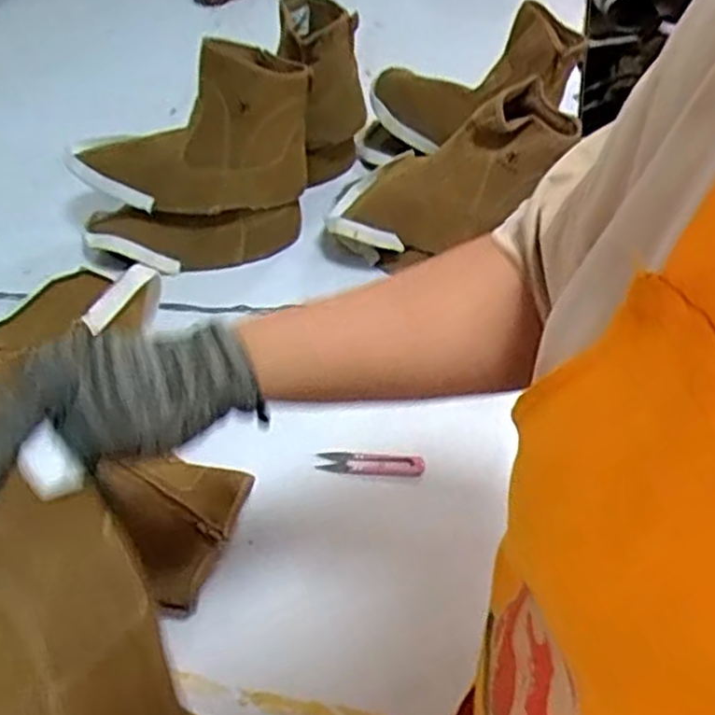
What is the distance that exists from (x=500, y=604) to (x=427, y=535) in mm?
320

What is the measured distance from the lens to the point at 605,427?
0.804ft

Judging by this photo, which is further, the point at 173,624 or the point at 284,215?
the point at 284,215

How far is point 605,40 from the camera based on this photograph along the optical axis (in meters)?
1.858

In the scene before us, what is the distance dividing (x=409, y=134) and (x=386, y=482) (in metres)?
0.565

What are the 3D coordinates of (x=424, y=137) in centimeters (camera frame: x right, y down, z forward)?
(9.7, -32.0, 109.2)

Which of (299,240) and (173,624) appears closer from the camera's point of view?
(173,624)

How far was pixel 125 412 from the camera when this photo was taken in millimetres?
361

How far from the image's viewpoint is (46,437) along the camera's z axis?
351 mm

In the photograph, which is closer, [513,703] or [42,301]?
[513,703]

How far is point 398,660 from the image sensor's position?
1.929 ft

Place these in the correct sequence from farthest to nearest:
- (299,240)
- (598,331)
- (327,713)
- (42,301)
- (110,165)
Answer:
1. (299,240)
2. (110,165)
3. (42,301)
4. (327,713)
5. (598,331)

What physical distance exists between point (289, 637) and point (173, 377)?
0.317m

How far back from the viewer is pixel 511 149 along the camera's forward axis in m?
0.822

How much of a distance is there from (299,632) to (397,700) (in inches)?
3.76

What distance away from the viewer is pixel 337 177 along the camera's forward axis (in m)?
1.044

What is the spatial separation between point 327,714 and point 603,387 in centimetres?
41.1

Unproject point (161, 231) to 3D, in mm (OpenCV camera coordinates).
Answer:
(-235, -151, 900)

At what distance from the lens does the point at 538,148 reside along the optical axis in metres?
0.817

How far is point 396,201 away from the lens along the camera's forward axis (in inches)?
33.99

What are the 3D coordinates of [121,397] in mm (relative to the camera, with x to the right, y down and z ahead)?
(-114, 19, 362)

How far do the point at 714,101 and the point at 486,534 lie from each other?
1.611ft

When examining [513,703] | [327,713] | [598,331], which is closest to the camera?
[598,331]
